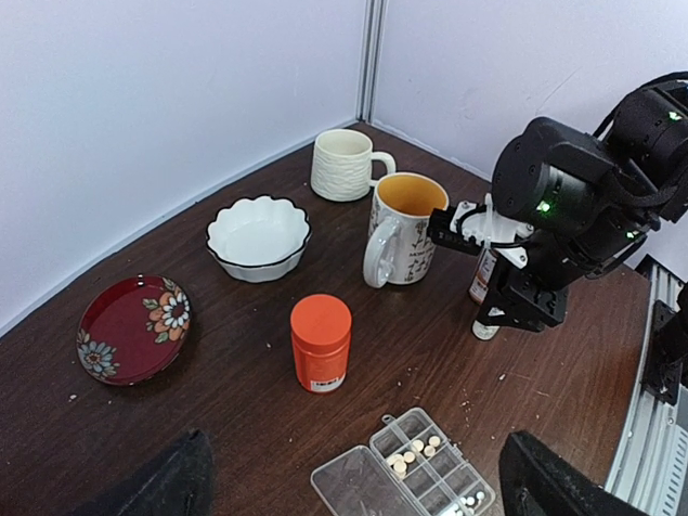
- How far back from the lens is the spot at (103, 140)? Use centimeters. Format: JSON
- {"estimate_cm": 41.3}
- How far back from the lens is the spot at (75, 98)? Use centimeters. Format: JSON
- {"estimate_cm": 35.0}
- How far back from the lens is the spot at (98, 101)? Use centimeters. Format: JSON
- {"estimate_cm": 37.8}
- How far back from the lens is the spot at (79, 353)? Use centimeters. Format: JSON
- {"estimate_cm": 34.3}
- How far back from the lens is the spot at (354, 206)? Use centimeters. Format: JSON
- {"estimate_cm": 57.8}
- How far back from the lens is the spot at (257, 427)? Use centimeters. Format: JSON
- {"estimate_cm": 33.3}
- distance from the spot at (103, 140) to the spot at (75, 98)? Use centimeters. Format: JSON
- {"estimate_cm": 7.7}
